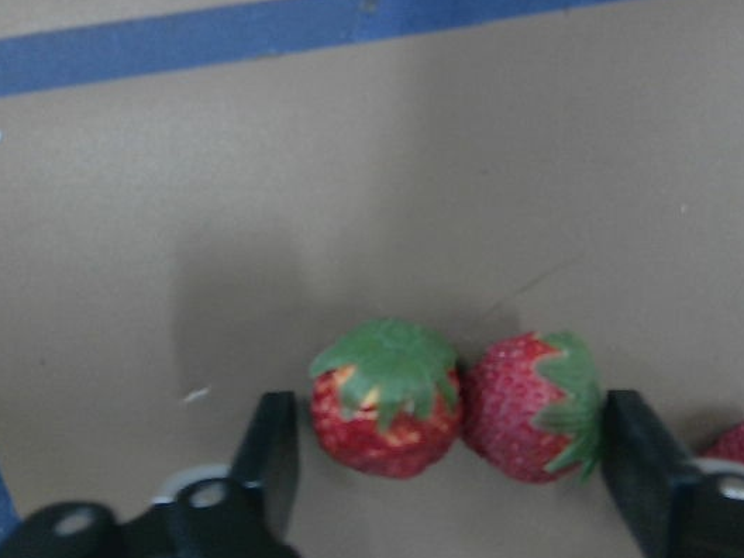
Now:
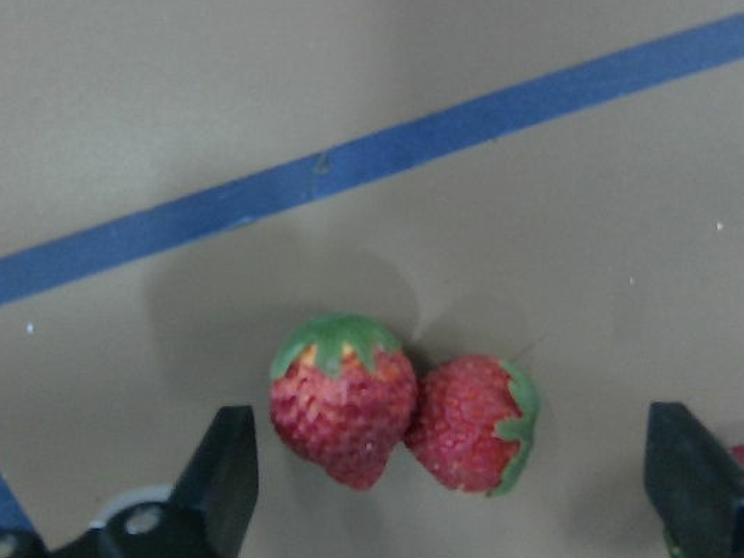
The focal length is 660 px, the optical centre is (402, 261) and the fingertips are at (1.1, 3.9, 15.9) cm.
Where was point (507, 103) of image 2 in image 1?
out of view
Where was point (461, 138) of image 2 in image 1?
[530, 1]
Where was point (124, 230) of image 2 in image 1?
[128, 36]
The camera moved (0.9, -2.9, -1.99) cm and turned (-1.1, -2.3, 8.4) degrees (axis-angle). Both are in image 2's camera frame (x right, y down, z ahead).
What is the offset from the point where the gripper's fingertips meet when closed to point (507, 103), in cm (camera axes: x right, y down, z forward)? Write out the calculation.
Match in image 1: out of view, so can't triangulate
Estimated depth ≈ 14.5 cm
Right of the camera = (x - centre x) × depth / focal length = (507 - 402) × 14.5 / 660 = 2.3 cm
Down from the camera = (y - centre y) × depth / focal length = (103 - 261) × 14.5 / 660 = -3.5 cm
Offset = (right, down, depth) - fingertips = (2.3, -3.5, 14.5) - (1.1, 3.9, 15.9) = (1.2, -7.4, -1.4) cm
Is that point where the fingertips would close? no
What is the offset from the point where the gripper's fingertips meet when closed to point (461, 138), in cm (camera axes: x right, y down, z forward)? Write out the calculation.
Match in image 1: (530, 1)
Lens distortion: small
Without the rotation = (530, 1) rotated by (1.1, 2.3, -8.4) degrees = (518, -34)
Shift in y = -34 - 138 = -172 px
Pixels from centre = -34 - 261 = -295 px
Depth = (focal length × move down - pixels from centre × move ahead) / shift = (660 × (-2.9) - (-295) × (-1.99)) / (-172) = (-1914 - 587.05) / (-172) = -2501.05 / (-172) = 14.5 cm
Right of the camera = (x - centre x) × depth / focal length = (461 - 402) × 14.5 / 660 = 1.3 cm
Down from the camera = (y - centre y) × depth / focal length = (138 - 261) × 14.5 / 660 = -2.7 cm
Offset = (right, down, depth) - fingertips = (1.3, -2.7, 14.5) - (1.1, 3.9, 15.9) = (0.2, -6.6, -1.4) cm
Is that point where the fingertips would close? no
